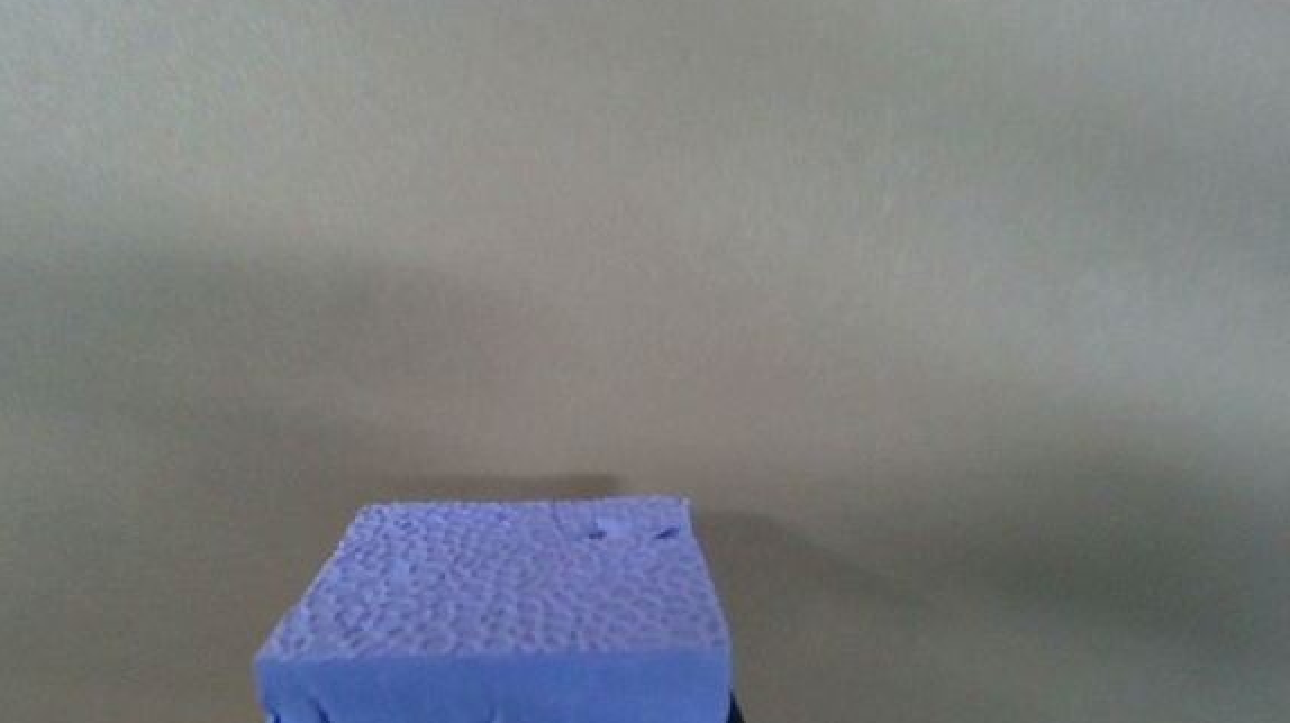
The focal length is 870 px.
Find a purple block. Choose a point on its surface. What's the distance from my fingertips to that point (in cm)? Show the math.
Where the fingertips would meet: at (523, 718), depth ≈ 16.4 cm
Purple block: at (493, 688), depth ≈ 10.8 cm
Forward = object depth - fingertip depth = 10.8 - 16.4 = -5.6 cm
Right of the fingertips ≈ 0.0 cm
Down from the fingertips ≈ -2.5 cm
Total distance = sqrt(forward^2 + right^2 + down^2) = sqrt((-5.6)^2 + 0.0^2 + (-2.5)^2) = 6.1 cm
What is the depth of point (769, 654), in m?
0.196
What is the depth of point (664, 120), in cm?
17.8
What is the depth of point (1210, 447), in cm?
18.8
